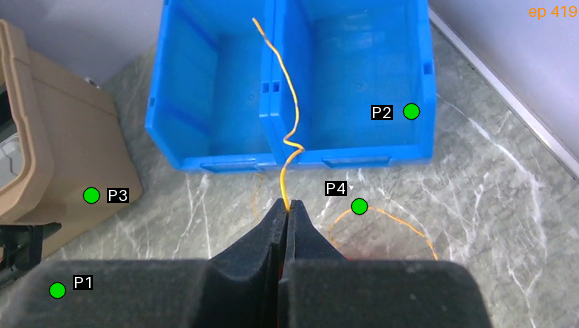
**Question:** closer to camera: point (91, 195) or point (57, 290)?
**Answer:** Point (57, 290).

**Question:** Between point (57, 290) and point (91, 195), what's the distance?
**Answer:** 42.2 centimeters.

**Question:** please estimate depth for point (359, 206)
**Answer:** 37.0 centimeters.

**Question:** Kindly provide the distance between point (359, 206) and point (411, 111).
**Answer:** 13.1 centimeters.

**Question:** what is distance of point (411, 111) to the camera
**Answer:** 37.2 centimeters.

